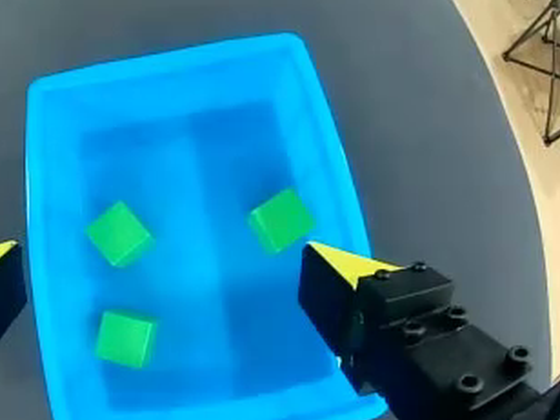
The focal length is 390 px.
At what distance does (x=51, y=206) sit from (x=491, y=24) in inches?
61.81

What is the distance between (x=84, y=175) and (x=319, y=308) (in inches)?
8.04

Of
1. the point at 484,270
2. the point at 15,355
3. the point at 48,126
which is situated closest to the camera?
the point at 48,126

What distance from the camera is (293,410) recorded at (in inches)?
8.23

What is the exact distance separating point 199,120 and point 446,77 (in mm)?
226

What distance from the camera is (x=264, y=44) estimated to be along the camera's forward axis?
8.11 inches

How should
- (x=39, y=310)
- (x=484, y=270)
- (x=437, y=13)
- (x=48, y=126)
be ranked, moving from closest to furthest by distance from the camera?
(x=39, y=310), (x=48, y=126), (x=484, y=270), (x=437, y=13)

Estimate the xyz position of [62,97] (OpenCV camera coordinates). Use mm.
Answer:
(-126, -63, 191)

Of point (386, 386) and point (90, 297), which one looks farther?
point (90, 297)

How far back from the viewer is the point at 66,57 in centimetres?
26.0

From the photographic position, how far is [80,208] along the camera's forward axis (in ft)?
0.770

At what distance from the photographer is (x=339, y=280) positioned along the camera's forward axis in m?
0.098

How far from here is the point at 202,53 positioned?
0.199 meters

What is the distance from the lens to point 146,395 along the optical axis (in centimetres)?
22.6

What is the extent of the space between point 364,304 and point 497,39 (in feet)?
5.011

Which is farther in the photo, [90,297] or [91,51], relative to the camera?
[91,51]

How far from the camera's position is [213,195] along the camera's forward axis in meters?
0.256

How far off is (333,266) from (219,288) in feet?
0.522

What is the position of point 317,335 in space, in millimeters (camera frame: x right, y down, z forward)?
(29, 85, 252)

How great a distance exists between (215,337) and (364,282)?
177 millimetres

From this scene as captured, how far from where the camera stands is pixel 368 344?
85mm

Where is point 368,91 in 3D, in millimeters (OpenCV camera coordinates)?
(74, -91, 297)
